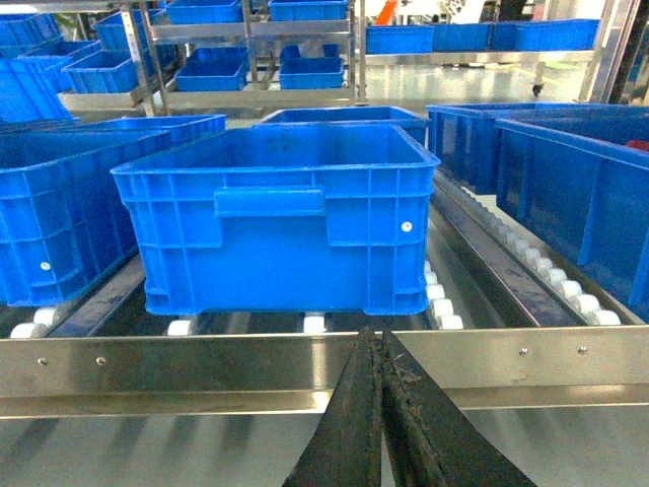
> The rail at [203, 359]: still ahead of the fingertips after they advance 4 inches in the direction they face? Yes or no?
yes
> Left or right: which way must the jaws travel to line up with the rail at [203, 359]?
left
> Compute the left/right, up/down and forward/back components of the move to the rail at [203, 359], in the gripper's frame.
left: 5.4 inches / down: 8.5 inches / forward: 8.1 inches
